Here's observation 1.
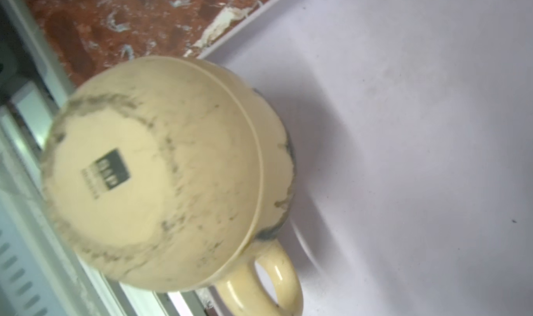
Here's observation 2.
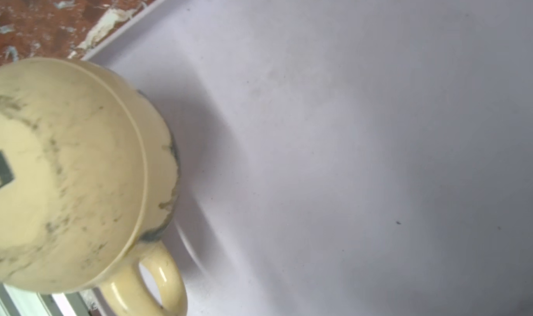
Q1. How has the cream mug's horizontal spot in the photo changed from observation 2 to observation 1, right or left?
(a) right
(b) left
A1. (a)

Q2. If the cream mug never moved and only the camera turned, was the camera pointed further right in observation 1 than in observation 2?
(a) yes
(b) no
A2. (b)

